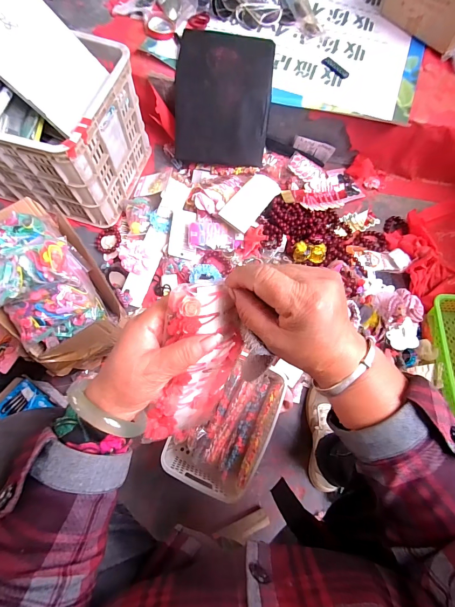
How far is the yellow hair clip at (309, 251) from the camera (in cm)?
85.4
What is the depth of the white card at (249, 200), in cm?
89.6
